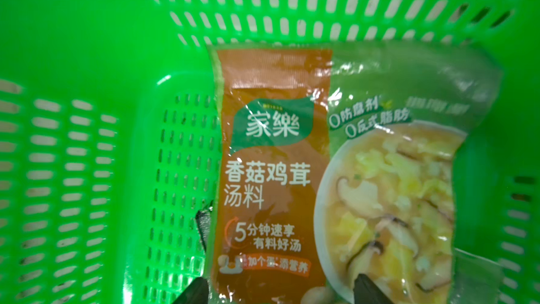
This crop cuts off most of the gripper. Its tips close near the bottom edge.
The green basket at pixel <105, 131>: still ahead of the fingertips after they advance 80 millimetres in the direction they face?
No.
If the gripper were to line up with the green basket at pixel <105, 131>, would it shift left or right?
left
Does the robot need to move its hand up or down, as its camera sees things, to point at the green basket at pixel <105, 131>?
up
